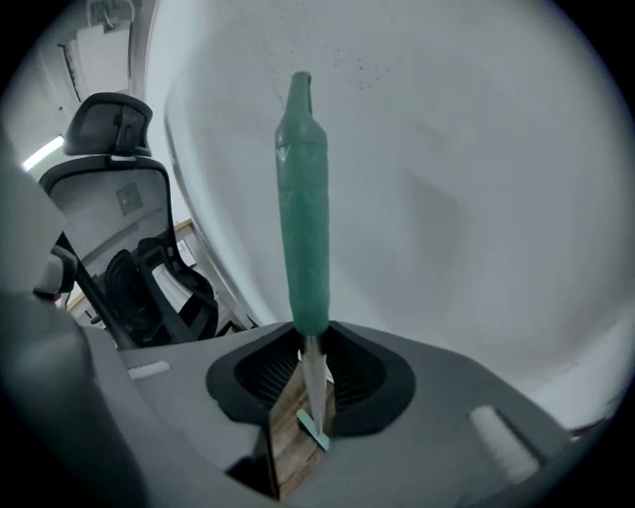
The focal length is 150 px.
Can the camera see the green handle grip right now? yep
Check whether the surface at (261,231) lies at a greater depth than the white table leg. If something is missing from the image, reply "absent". absent
